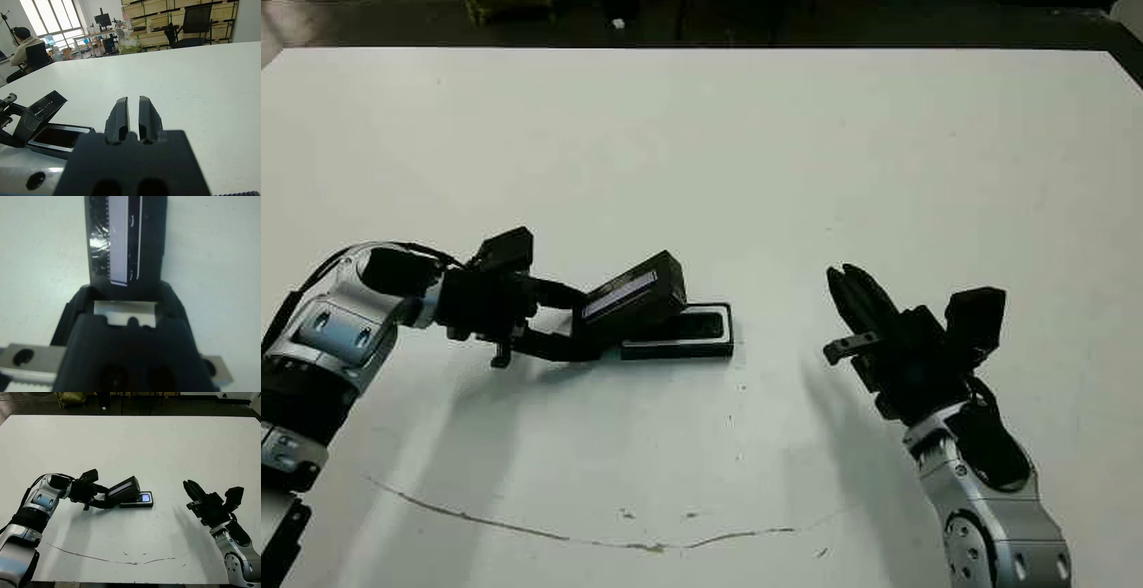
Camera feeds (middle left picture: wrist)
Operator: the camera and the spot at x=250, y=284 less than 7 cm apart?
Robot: no
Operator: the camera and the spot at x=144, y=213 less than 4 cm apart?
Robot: no
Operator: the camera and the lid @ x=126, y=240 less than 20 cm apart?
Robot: yes
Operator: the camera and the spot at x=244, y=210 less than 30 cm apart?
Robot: yes
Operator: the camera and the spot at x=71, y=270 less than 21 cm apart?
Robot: yes
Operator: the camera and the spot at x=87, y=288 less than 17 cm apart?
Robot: yes
